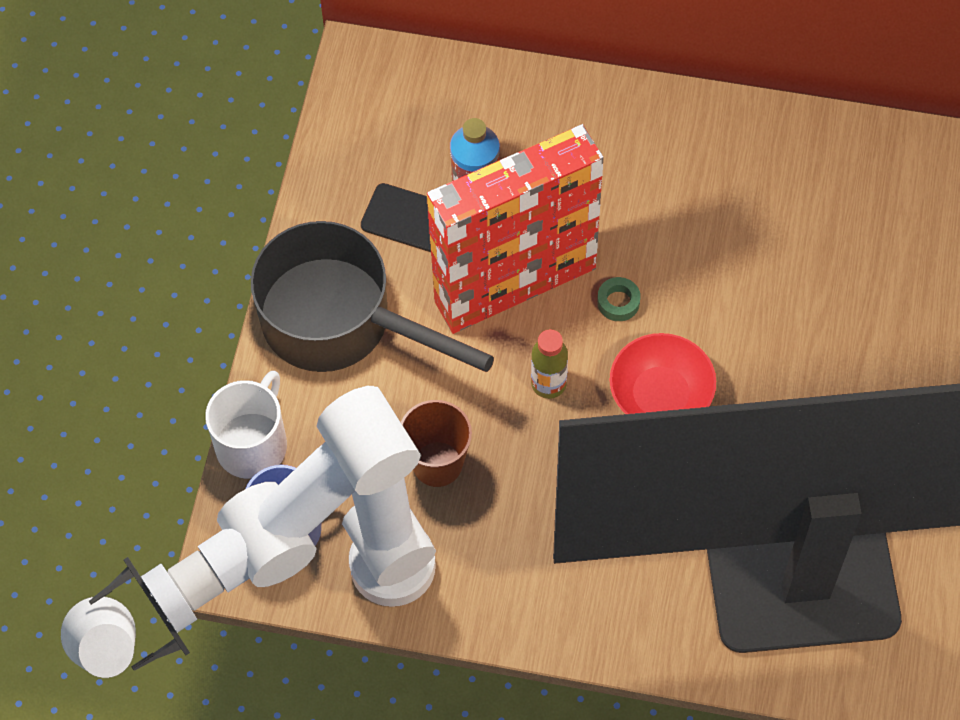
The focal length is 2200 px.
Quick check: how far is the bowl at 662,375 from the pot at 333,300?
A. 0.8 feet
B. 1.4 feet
B.
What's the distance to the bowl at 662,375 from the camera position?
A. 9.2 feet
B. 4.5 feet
A.
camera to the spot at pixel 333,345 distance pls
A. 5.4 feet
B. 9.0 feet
B.
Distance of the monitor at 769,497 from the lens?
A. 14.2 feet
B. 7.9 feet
B.
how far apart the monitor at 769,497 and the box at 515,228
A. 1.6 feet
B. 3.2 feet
A.
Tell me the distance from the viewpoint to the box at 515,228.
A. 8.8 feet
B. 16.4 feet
A.
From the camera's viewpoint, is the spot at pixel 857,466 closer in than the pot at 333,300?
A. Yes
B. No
A.
